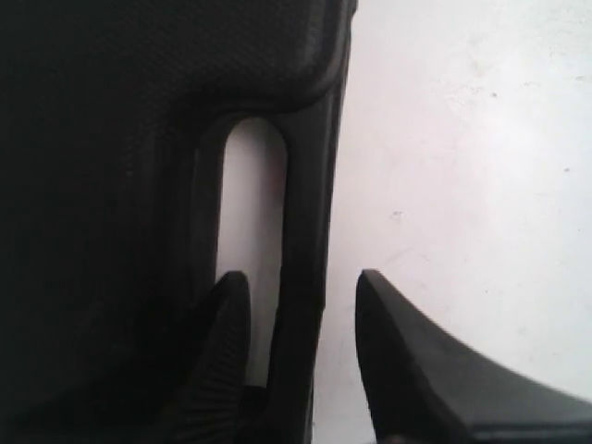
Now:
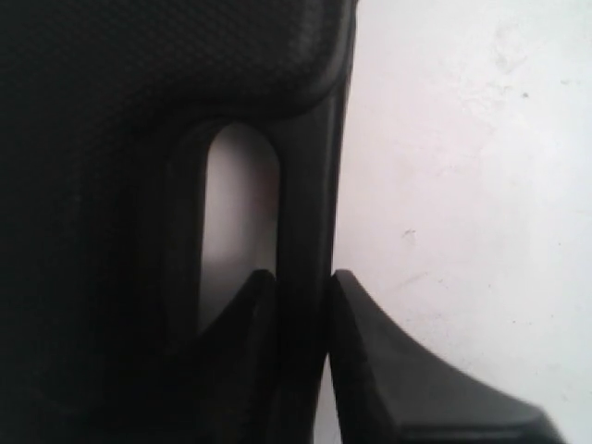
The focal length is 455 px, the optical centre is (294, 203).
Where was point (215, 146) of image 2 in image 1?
[231, 137]
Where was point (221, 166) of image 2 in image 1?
[236, 155]
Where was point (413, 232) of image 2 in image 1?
[399, 213]
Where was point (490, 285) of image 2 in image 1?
[466, 259]
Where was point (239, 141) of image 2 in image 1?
[250, 134]
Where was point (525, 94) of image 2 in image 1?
[494, 94]
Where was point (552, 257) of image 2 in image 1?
[520, 235]
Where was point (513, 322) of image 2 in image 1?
[487, 291]
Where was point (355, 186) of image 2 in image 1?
[350, 173]
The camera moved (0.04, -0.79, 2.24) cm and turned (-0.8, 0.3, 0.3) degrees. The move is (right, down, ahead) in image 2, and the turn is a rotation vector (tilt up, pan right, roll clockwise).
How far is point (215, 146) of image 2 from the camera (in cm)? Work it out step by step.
In image 1: (231, 137)
Lens distortion: small
Corrected for the turn = (231, 137) rotated by (0.8, -0.3, -0.3) degrees = (228, 131)
Shift in y = 131 - 146 = -15 px
Pixels from centre = 131 - 203 = -72 px
Depth = (focal length * move down - pixels from centre * move ahead) / shift = (455 * (-0.79) - (-72) * 2.24) / (-15) = (-359.45 - (-161.28)) / (-15) = -198.17 / (-15) = 13.2 cm
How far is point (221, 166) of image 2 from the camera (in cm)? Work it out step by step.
In image 1: (236, 155)
Lens distortion: small
Corrected for the turn = (236, 155) rotated by (0.8, -0.3, -0.3) degrees = (233, 149)
Shift in y = 149 - 166 = -17 px
Pixels from centre = 149 - 203 = -54 px
Depth = (focal length * move down - pixels from centre * move ahead) / shift = (455 * (-0.79) - (-54) * 2.24) / (-17) = (-359.45 - (-120.96)) / (-17) = -238.49 / (-17) = 14.0 cm
